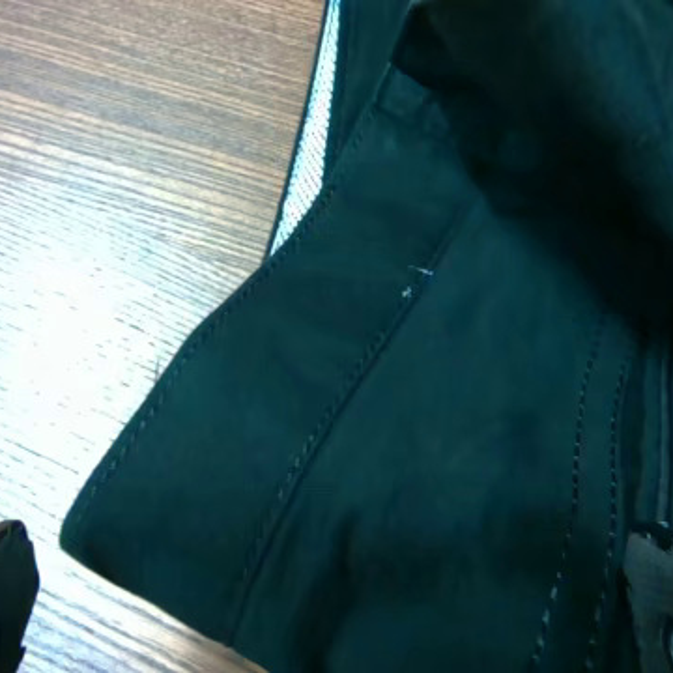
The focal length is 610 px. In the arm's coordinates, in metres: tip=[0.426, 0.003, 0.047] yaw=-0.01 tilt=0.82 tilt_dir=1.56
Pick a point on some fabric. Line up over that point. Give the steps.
Fabric: pixel (571, 335)
Going straight down, the gripper lands at: (327, 558)
Error right in the picture ≈ 0.067 m
Error up in the picture ≈ 0.059 m
Picture right, in the arm's axes = (cos(yaw), sin(yaw)) = (cos(-0.01), sin(-0.01)) = (1.000, -0.010)
Picture up, in the arm's axes = (-sin(yaw), cos(yaw)) = (0.010, 1.000)
Move = error right · picture right + error up · picture up = 0.067 · (1.000, -0.010) + 0.059 · (0.010, 1.000) = (0.068, 0.058) m
Goal = tip + move = (0.426, 0.003) + (0.068, 0.058) = (0.494, 0.061) m
Distance to move = √(0.068² + 0.058²) = 0.089 m
Lined up to begin with (within 0.02 m)? 0.089 ≥ 0.02, so no
